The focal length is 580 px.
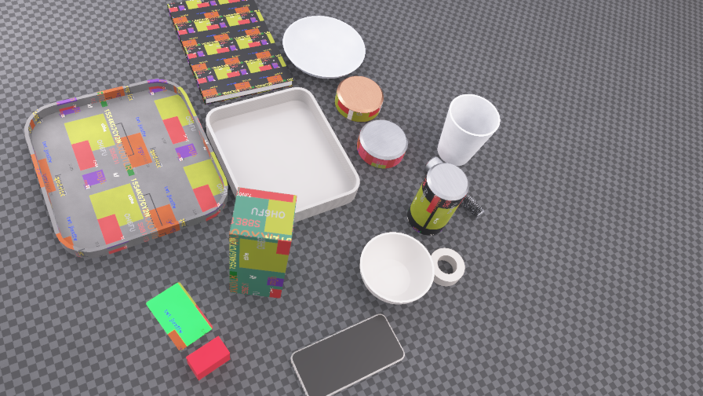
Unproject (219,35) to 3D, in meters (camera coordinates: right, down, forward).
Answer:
(-0.244, -0.299, 1.066)

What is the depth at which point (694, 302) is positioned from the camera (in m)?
0.971

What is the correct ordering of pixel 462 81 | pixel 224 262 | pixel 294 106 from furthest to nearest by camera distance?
1. pixel 462 81
2. pixel 294 106
3. pixel 224 262

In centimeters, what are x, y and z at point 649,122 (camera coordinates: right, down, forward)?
(60.4, -15.2, 117.2)

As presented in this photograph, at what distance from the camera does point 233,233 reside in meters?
0.679

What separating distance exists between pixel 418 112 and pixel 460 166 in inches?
5.20

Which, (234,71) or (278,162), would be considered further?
(234,71)

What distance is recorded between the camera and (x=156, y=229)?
844 millimetres

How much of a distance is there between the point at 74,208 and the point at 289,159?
13.25 inches

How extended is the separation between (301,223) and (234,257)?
198 mm

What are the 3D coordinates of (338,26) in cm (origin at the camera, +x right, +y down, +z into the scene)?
(-2.5, -33.0, 111.3)

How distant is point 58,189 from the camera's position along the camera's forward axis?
86.8 centimetres

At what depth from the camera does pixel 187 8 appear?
108.7 centimetres

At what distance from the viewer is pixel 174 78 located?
3.334 ft

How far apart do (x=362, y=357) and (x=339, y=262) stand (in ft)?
0.493

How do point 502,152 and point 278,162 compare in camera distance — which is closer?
point 278,162

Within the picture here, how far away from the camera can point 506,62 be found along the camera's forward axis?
1188 mm

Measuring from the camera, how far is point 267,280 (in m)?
0.792

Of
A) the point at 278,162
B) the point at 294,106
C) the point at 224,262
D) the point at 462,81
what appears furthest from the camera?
the point at 462,81

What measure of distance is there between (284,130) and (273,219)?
1.091 ft

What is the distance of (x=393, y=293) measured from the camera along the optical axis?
87.7 cm

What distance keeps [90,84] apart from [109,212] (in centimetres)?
25.6
